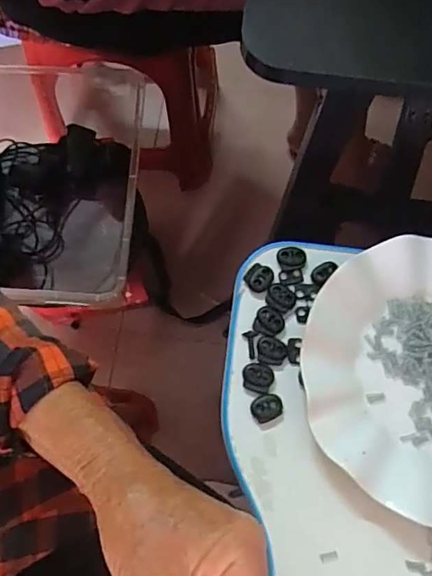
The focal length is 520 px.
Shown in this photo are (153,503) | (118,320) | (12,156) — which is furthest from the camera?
(118,320)

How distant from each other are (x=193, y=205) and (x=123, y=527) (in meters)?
0.932

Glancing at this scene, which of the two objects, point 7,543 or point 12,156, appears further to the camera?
point 12,156

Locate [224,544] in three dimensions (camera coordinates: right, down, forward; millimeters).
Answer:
(3, 119, 257)

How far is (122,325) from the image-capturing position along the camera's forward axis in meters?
1.044

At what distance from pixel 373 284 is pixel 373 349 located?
0.152 feet

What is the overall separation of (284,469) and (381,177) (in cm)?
33.2

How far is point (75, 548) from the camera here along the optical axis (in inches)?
19.27

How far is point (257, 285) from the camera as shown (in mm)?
384

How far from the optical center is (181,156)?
39.02 inches

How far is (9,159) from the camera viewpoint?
0.738 m

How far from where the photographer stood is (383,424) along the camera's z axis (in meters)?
0.358

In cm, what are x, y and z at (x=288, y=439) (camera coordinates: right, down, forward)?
(4.7, 9.9, 35.9)

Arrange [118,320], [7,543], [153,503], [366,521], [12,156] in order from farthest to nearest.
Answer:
[118,320], [12,156], [7,543], [366,521], [153,503]

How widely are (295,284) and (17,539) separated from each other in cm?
28.2

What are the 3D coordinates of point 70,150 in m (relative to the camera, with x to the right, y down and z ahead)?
(-0.204, -0.194, 0.702)

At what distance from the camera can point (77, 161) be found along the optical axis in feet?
2.272

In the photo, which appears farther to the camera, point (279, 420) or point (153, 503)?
point (279, 420)

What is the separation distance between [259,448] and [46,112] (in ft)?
2.238

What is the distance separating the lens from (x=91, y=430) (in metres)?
0.303

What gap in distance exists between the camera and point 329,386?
1.154ft

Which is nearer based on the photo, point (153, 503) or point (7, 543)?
point (153, 503)

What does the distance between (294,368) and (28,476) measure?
230 mm
